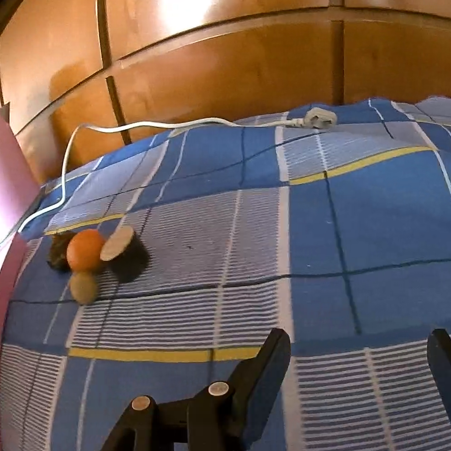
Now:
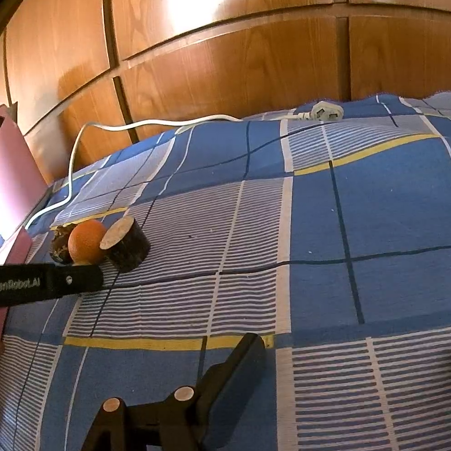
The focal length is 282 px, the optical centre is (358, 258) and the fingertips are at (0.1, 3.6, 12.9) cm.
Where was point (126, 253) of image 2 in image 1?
[126, 264]
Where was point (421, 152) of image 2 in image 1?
[414, 165]
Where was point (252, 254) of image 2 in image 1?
[253, 266]
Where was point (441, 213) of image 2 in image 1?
[432, 226]
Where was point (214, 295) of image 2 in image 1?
[218, 308]
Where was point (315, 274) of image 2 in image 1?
[314, 287]
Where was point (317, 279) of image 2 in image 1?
[317, 292]
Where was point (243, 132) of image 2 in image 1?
[238, 138]
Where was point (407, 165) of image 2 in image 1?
[400, 178]
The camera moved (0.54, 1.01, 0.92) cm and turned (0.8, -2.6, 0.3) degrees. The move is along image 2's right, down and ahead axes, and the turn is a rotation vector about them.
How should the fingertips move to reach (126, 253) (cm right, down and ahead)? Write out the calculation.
Match in image 1: (126, 264)
Lens distortion: too large to triangulate
Estimated depth ≈ 14.4 cm
Right of the camera ≈ -15.9 cm
Down from the camera ≈ -0.3 cm
From the fingertips = (right, down, depth) − fingertips = (-15.9, -0.3, 14.4) − (0.1, 3.6, 12.9) = (-16.0, -3.9, 1.5) cm
Between the fingers? no
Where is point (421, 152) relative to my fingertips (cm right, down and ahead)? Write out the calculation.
Match in image 1: (414, 165)
Lens distortion: too large to triangulate
Estimated depth ≈ 20.2 cm
Right of the camera ≈ 4.9 cm
Down from the camera ≈ -8.1 cm
From the fingertips = (right, down, depth) − fingertips = (4.9, -8.1, 20.2) − (0.1, 3.6, 12.9) = (4.8, -11.7, 7.3) cm
Between the fingers? no
